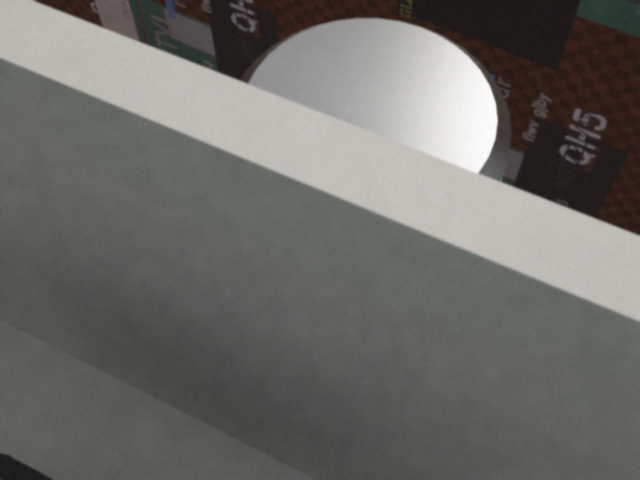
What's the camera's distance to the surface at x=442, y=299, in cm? 13.1 cm
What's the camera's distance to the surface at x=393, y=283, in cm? 13.5 cm
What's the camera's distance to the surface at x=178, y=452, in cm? 27.1 cm
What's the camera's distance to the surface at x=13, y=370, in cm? 28.7 cm
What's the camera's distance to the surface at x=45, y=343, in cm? 29.1 cm
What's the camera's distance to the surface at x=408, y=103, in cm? 19.1 cm
